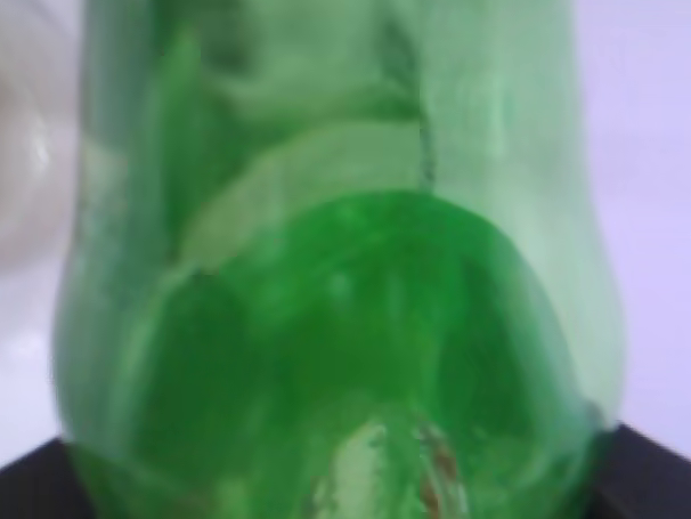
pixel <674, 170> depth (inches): 10.4
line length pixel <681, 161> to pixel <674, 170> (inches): 0.2
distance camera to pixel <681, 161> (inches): 10.4
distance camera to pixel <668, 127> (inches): 10.4
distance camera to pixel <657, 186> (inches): 10.6
